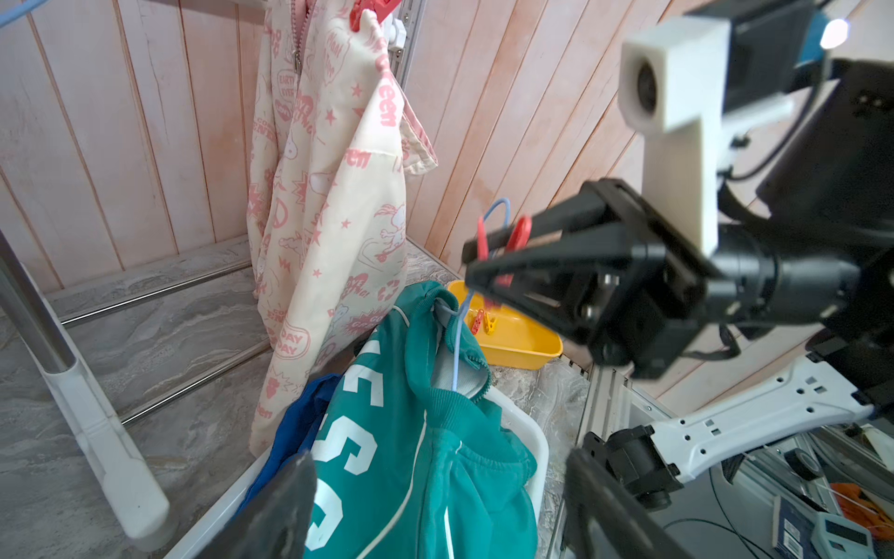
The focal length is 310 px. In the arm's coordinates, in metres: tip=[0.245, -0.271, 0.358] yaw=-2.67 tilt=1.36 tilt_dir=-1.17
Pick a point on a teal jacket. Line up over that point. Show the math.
Teal jacket: at (423, 472)
Spot straight below the gripper: below the picture
Error right in the picture ≈ 0.037 m
Error up in the picture ≈ 0.059 m
Picture right, in the arm's axes = (cos(yaw), sin(yaw)) = (cos(-2.67), sin(-2.67)) = (-0.891, -0.454)
Picture up, in the arm's axes = (-sin(yaw), cos(yaw)) = (0.454, -0.891)
Move = error right × picture right + error up × picture up = 0.037 × (-0.891, -0.454) + 0.059 × (0.454, -0.891) = (-0.006, -0.069) m
Goal = tip + move = (0.245, -0.271) + (-0.006, -0.069) = (0.239, -0.340) m
Length of the move = √((-0.006)² + (-0.069)²) = 0.069 m
Lined up before moving (within 0.02 m)? 0.069 ≥ 0.02, so no
